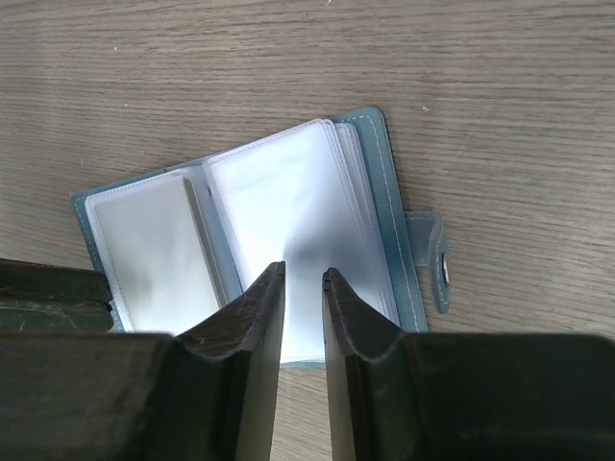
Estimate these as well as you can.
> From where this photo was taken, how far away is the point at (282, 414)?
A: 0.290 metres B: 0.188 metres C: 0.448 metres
B
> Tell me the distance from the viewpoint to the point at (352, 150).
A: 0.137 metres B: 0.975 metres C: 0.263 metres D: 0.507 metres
A
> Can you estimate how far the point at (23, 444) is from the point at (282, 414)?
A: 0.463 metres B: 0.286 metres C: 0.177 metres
C
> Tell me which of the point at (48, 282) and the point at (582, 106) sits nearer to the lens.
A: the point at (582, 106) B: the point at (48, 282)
A
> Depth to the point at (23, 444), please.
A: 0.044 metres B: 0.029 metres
B
